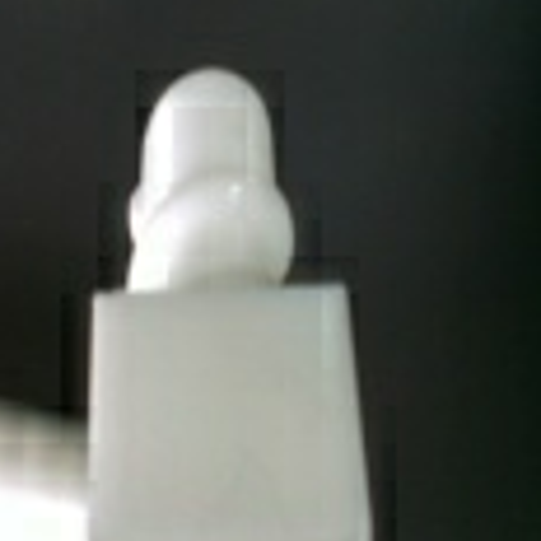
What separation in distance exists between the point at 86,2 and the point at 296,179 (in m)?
0.07

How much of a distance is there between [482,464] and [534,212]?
0.155ft

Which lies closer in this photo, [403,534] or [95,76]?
[95,76]

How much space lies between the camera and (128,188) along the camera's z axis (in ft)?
0.70

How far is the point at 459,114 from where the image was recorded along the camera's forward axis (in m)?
0.23

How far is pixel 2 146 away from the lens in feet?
0.68

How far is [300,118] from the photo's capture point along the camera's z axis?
0.22 metres

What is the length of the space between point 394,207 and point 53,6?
10.7 cm

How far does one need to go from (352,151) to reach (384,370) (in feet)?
0.13

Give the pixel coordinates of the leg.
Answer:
(226,464)

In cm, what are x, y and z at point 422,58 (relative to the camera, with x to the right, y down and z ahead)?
(4.5, -3.5, 22.8)

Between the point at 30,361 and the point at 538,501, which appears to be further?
the point at 538,501

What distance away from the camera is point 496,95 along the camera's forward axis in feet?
0.77

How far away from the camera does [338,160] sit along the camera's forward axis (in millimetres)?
227

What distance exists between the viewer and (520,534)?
251mm

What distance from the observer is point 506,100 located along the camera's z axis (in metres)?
0.23

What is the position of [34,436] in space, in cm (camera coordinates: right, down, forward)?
(-6.9, 2.7, 20.9)
